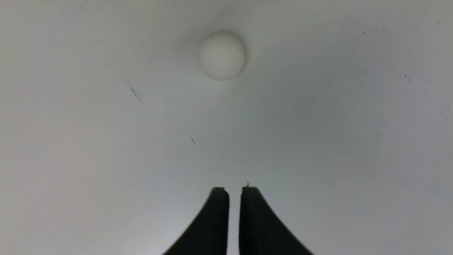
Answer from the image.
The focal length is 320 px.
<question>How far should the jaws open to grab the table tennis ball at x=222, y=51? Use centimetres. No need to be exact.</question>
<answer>4</answer>
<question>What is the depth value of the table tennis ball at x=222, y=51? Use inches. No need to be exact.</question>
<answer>11</answer>
